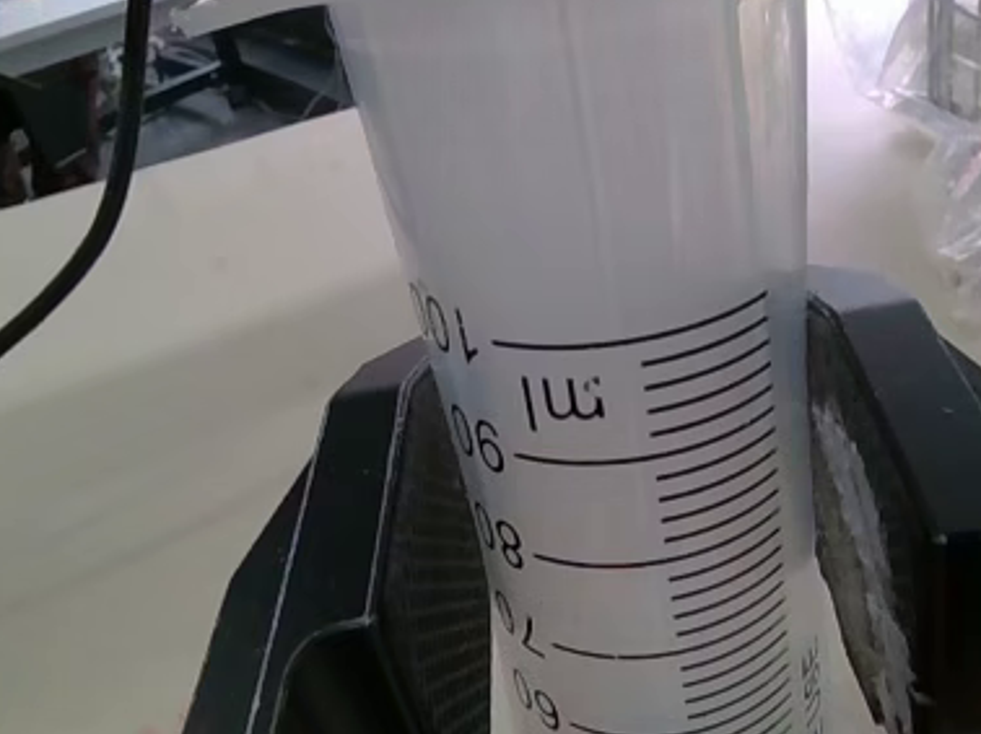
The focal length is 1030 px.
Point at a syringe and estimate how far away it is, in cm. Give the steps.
Location: (595, 328)
Endpoints: (399, 247), (805, 213)
Apparent span = √((805 - 399)² + (247 - 213)²) = 407 px
Actual span ≈ 3.2 cm
Depth = focal length × actual span / apparent span = 1030 × 3.2 / 407 = 8.1 cm
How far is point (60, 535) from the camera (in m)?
0.347
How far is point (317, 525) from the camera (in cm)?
7.0
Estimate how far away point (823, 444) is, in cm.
8.4
